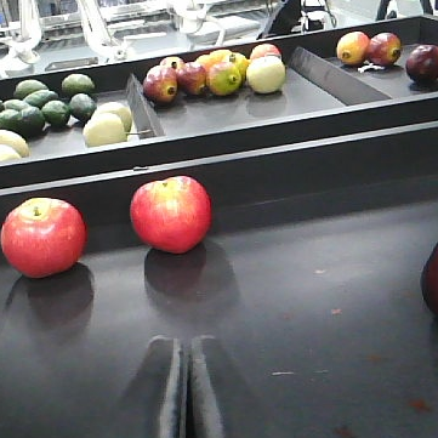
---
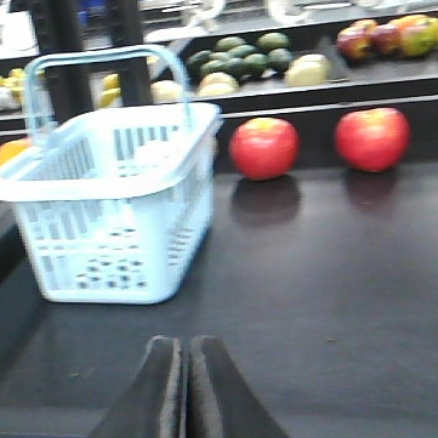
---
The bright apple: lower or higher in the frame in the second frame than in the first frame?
higher
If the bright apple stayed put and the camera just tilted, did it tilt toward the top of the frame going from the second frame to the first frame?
yes
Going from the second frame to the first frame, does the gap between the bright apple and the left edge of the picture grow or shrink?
shrink
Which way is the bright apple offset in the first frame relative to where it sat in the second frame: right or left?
left
